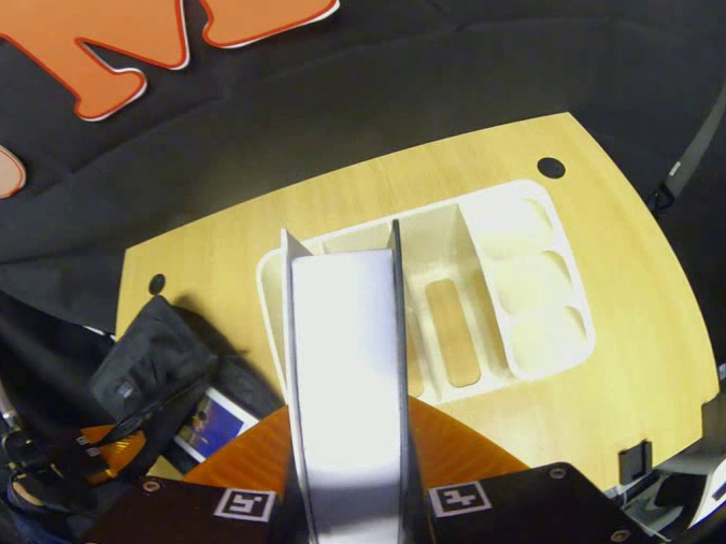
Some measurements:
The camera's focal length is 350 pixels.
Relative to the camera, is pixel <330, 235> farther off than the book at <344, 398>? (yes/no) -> yes
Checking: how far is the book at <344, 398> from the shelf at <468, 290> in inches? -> 16.4 inches
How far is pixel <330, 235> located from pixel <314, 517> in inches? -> 12.4 inches
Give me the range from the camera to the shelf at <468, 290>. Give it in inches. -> 19.1 inches
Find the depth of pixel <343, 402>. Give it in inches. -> 3.9 inches
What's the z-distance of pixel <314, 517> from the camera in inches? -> 3.5 inches
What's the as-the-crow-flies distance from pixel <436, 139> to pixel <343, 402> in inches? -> 24.3 inches
